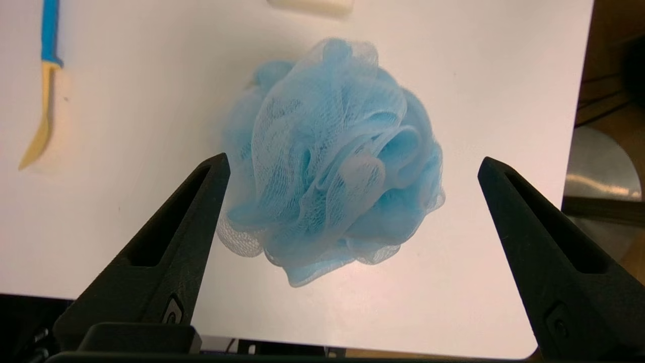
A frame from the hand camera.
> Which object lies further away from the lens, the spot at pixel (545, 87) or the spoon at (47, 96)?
the spot at pixel (545, 87)
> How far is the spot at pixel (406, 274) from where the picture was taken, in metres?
0.361 m
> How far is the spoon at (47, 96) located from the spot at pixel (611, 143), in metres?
1.540 m
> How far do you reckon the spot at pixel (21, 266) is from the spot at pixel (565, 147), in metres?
0.600 m
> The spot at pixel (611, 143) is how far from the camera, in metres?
1.153 m
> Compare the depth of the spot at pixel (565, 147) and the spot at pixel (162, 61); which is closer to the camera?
the spot at pixel (162, 61)
